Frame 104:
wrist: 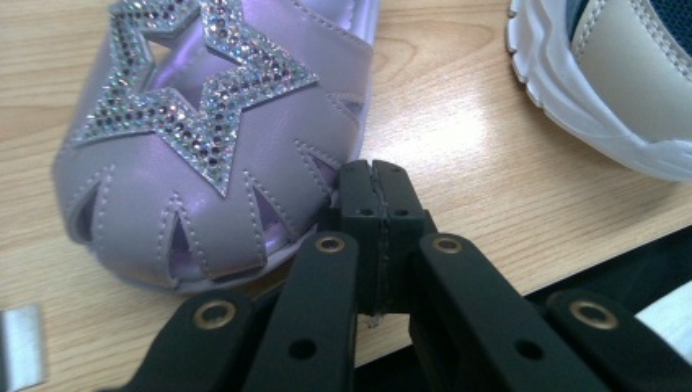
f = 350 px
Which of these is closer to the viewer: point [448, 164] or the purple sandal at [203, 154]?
the purple sandal at [203, 154]
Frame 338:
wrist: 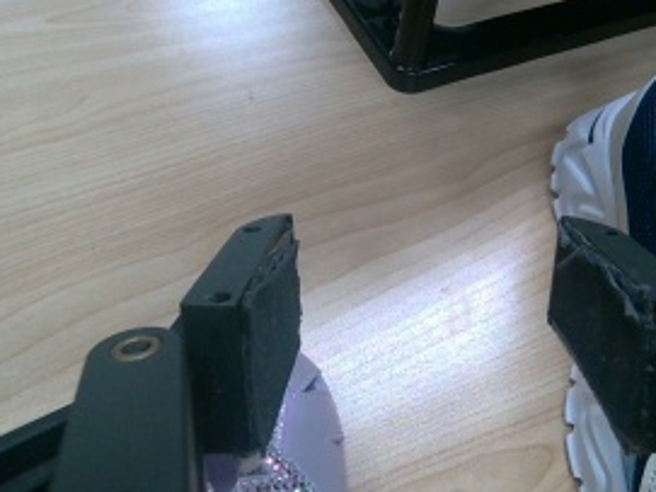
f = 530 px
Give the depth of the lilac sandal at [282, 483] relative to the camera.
13.6 cm
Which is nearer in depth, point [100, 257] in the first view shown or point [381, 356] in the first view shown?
point [100, 257] in the first view shown
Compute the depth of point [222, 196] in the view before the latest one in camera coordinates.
8.1 cm
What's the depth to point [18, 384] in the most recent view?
19.5 cm
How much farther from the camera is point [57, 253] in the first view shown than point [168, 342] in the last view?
2.2 cm
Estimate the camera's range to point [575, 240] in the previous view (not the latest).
12.5 cm
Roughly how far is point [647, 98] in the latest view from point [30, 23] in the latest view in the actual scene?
29.5 cm
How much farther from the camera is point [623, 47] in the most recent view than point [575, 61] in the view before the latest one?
19.0 cm
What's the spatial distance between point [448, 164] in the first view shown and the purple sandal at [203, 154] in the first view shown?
8.3 cm
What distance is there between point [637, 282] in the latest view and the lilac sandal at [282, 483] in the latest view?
10.1 cm
